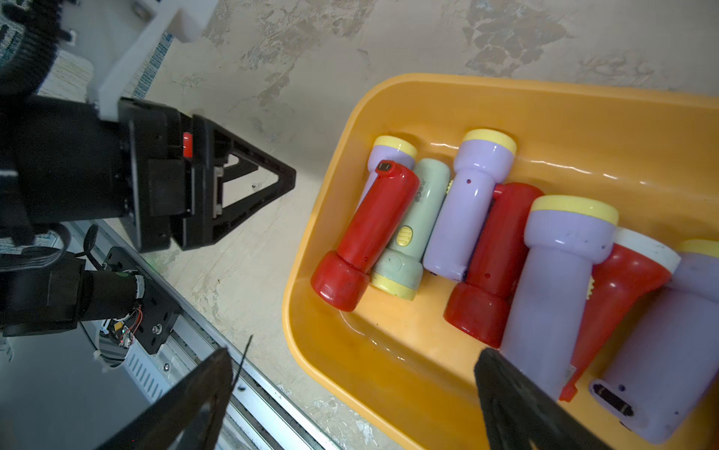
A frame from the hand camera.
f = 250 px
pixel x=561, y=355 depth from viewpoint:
157 mm
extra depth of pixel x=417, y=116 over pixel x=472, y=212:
37 mm
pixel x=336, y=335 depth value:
246 mm
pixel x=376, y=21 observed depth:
338 mm
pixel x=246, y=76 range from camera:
412 mm
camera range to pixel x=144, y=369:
359 mm
